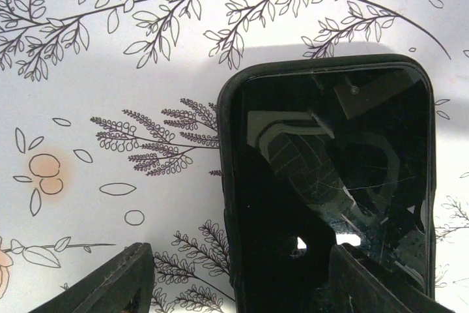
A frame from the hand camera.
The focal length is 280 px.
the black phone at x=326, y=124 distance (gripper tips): 0.052 m
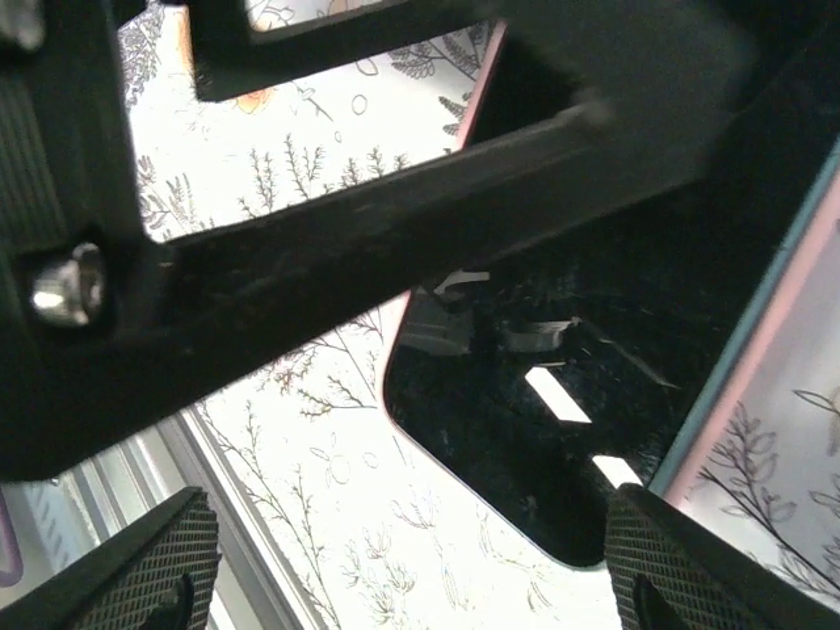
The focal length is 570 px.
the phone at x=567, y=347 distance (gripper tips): 0.046 m
